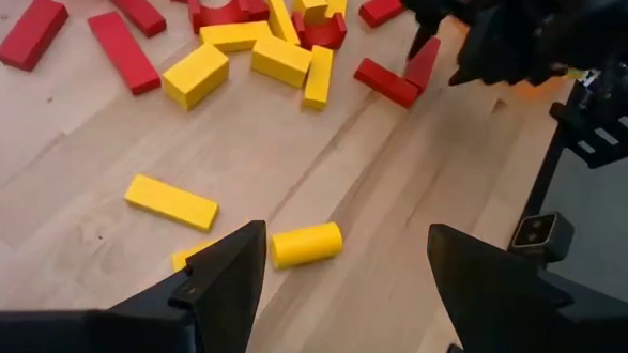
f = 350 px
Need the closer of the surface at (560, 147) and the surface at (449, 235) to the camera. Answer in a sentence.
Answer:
That would be the surface at (449, 235).
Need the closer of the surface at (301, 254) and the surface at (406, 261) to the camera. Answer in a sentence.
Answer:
That would be the surface at (301, 254).
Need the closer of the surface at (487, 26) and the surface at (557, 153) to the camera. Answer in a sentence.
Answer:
That would be the surface at (487, 26).
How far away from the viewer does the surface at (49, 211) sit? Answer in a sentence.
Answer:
It's 28.6 cm away.
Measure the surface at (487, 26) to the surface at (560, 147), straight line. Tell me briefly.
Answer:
Roughly 26.4 cm in a straight line.
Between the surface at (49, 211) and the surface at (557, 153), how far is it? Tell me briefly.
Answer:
Best guess: 57.9 cm.
